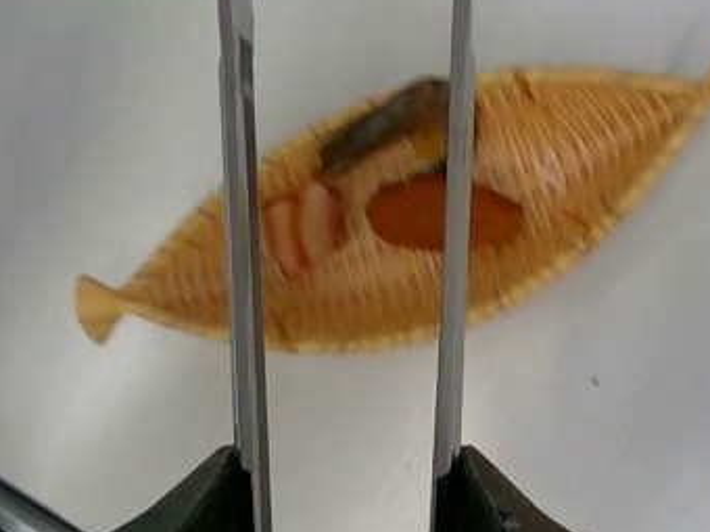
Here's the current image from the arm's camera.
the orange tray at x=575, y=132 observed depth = 349 mm
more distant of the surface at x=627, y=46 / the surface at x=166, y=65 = the surface at x=166, y=65
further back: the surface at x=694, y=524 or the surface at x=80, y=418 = the surface at x=80, y=418
